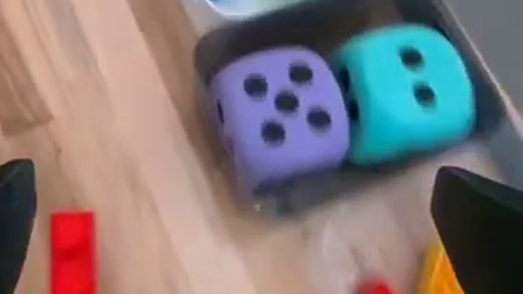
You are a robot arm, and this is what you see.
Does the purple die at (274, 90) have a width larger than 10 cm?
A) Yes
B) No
B
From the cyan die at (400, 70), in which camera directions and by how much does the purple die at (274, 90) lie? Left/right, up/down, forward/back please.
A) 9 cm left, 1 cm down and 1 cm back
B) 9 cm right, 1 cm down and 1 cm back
A
